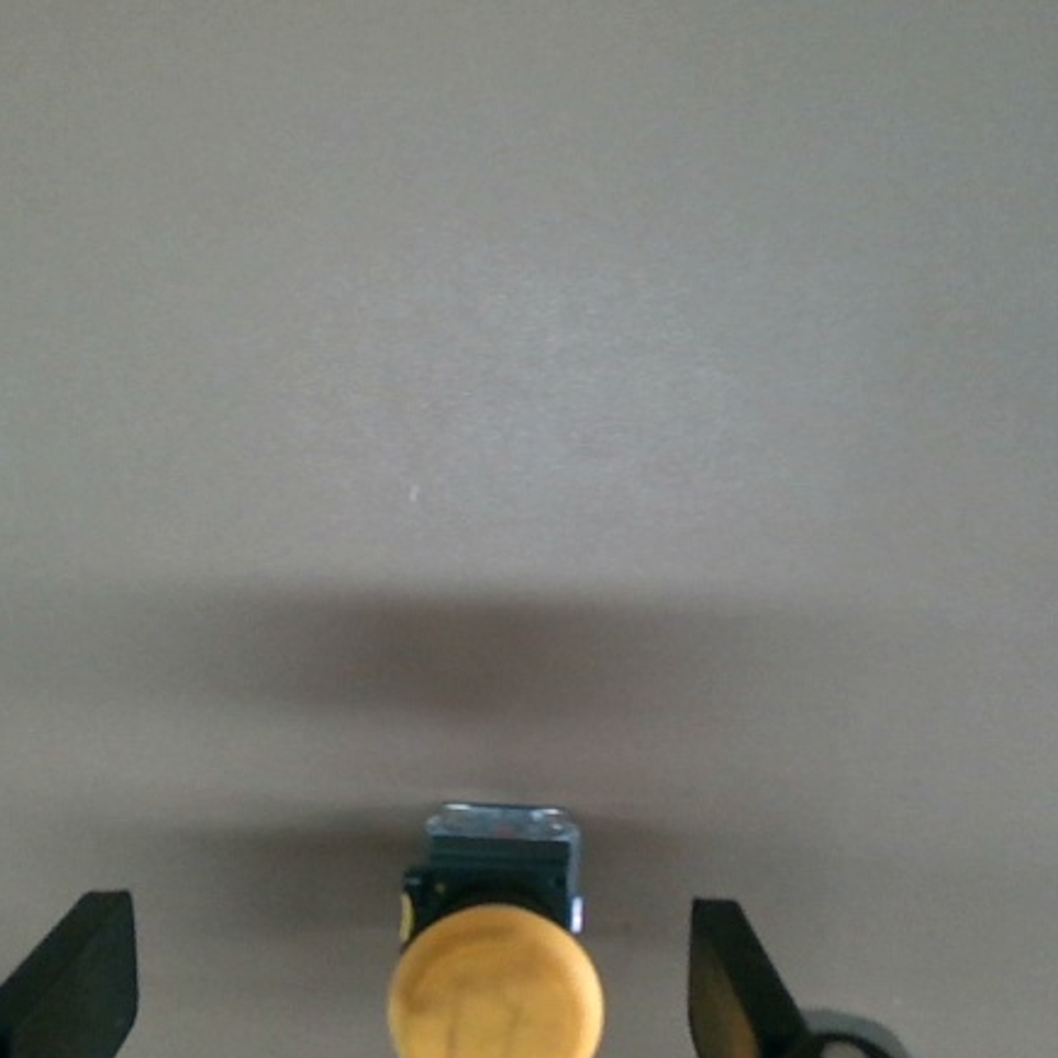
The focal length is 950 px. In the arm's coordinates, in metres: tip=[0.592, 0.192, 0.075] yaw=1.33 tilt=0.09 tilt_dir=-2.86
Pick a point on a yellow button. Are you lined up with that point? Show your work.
Yellow button: pixel (496, 1003)
Spot straight below the gripper: (446, 828)
Gap right in the image ~ 0.012 m
Gap up in the image ~ -0.017 m
Image right, in the arm's axes = (cos(yaw), sin(yaw)) = (cos(1.33), sin(1.33)) = (0.238, 0.971)
Image up, in the arm's axes = (-sin(yaw), cos(yaw)) = (-0.971, 0.238)
Move = gap right * image right + gap up * image up = 0.012 * (0.238, 0.971) + (-0.017) * (-0.971, 0.238) = (0.019, 0.008) m
Goal = tip + move = (0.592, 0.192) + (0.019, 0.008) = (0.611, 0.200) m
Length of the move = sqrt(0.019**2 + 0.008**2) = 0.021 m
Lined up (within 0.02 m)? 0.021 >= 0.02, so no
